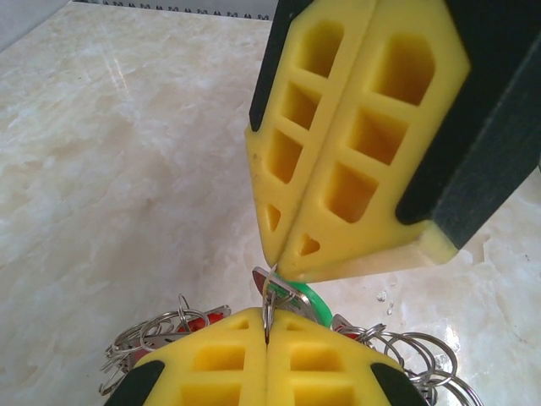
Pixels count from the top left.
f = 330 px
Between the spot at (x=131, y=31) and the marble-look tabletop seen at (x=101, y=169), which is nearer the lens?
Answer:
The marble-look tabletop seen at (x=101, y=169) is in front.
